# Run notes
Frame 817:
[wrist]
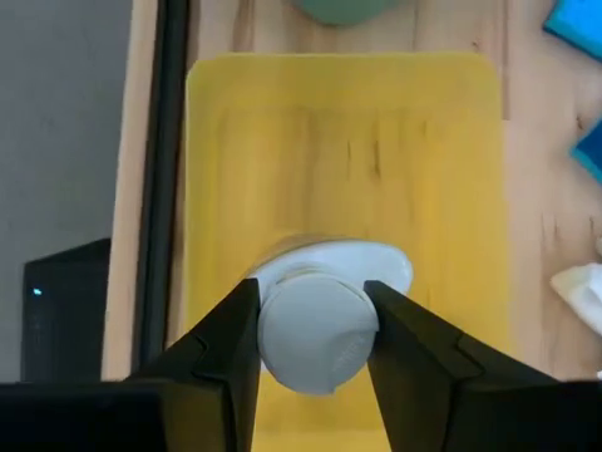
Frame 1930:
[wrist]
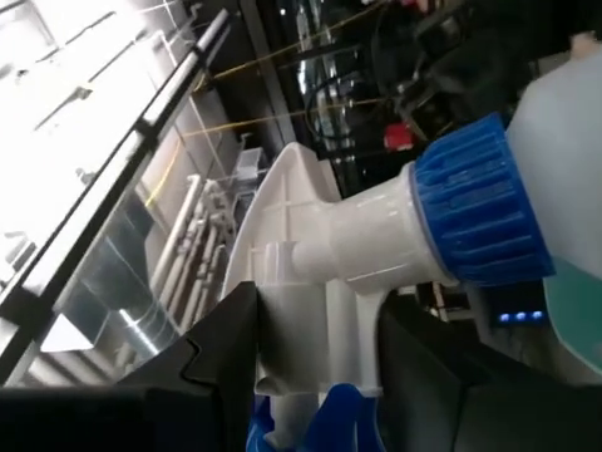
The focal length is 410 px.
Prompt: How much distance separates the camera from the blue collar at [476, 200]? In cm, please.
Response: Approx. 8.1 cm

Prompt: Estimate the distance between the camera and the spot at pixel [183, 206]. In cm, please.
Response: Approx. 381.9 cm

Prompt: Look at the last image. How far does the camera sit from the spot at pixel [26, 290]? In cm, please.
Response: Approx. 132.8 cm

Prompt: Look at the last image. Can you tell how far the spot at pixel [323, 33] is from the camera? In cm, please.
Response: Approx. 414.3 cm

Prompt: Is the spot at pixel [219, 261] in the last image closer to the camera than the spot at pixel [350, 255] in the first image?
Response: No

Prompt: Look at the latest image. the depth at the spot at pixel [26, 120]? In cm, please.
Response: Approx. 225.8 cm

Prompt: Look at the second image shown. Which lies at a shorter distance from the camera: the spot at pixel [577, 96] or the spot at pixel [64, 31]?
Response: The spot at pixel [577, 96]

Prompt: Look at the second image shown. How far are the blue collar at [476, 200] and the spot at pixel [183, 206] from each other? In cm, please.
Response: Approx. 391.6 cm

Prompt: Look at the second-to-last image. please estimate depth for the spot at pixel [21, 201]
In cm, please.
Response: Approx. 112.9 cm

